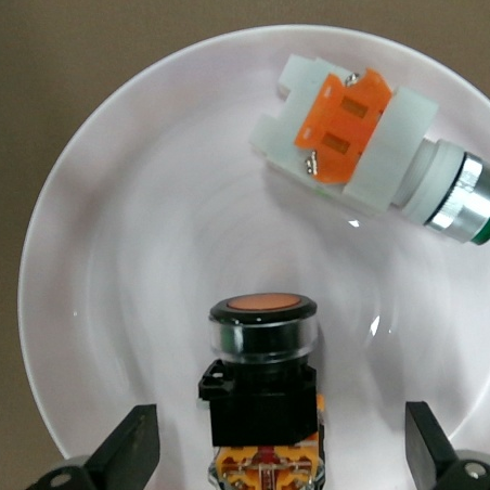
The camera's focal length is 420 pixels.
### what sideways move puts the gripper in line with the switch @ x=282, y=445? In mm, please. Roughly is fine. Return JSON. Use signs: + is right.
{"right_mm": 2}

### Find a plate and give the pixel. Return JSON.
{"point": [124, 268]}

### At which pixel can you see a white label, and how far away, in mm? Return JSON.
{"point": null, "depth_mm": null}

